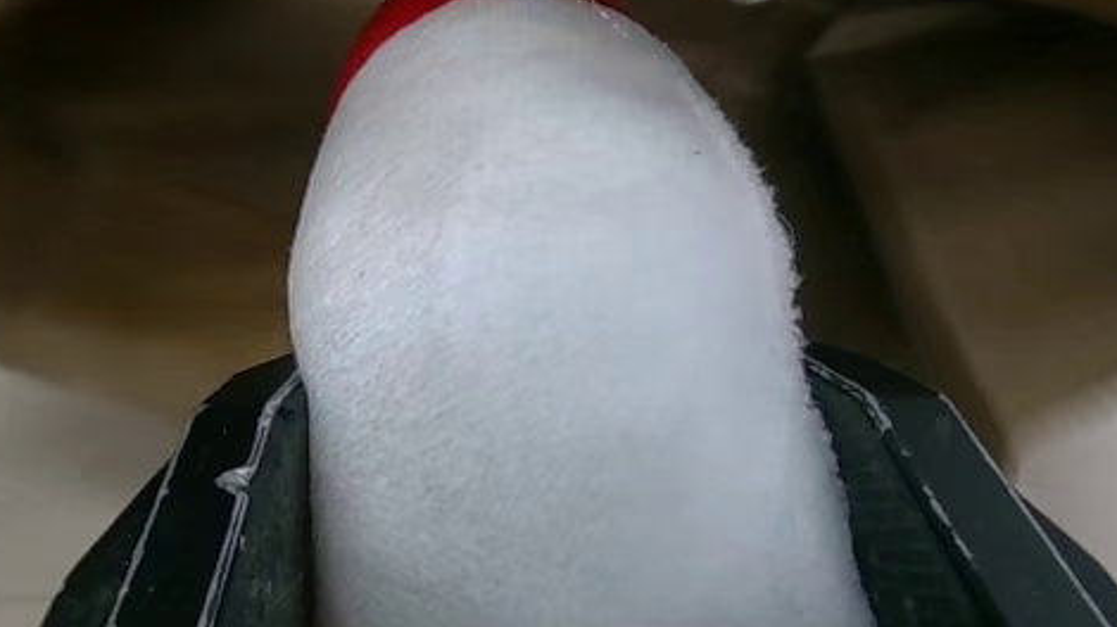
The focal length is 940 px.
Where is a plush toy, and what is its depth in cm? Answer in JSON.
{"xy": [595, 623], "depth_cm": 6.4}
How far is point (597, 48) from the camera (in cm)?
8.8
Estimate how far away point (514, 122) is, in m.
0.079
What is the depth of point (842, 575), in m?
0.066
